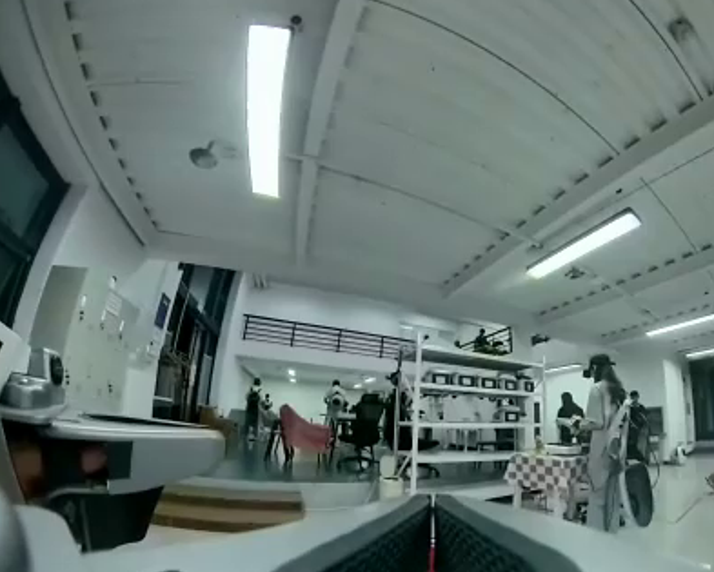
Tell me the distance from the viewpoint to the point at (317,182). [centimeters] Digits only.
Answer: 248.7
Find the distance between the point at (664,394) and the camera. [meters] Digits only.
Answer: 2.832
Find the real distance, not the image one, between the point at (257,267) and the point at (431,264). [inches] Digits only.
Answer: 82.9
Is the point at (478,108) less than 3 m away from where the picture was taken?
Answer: Yes
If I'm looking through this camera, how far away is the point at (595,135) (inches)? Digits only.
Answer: 54.6
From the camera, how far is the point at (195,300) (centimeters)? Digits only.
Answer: 530.0
